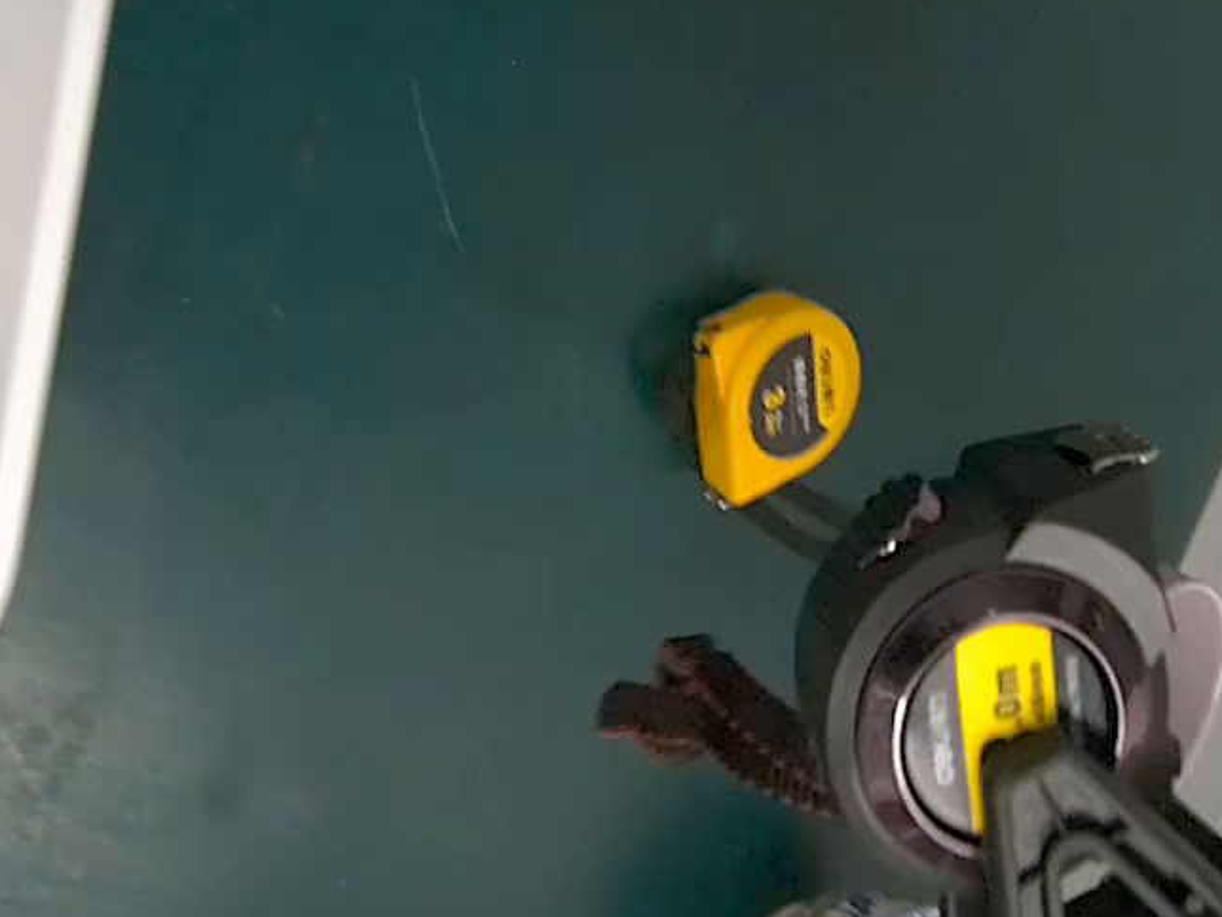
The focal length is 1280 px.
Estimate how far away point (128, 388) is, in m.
0.296
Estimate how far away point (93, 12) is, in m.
0.211
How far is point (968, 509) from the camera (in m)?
0.214
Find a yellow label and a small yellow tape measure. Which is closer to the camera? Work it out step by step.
Yellow label: at (1004, 661), depth ~ 20.5 cm
Small yellow tape measure: at (777, 352), depth ~ 38.7 cm
Compare the depths: 20.5 < 38.7
Answer: yellow label
